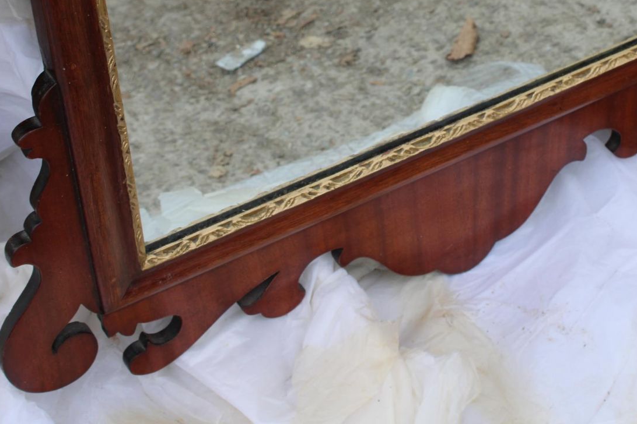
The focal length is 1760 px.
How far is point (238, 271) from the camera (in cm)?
106.3
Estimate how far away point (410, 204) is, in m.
1.119
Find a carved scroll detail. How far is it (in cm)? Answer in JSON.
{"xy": [51, 260], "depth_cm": 99.7}
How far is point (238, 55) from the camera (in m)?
1.104
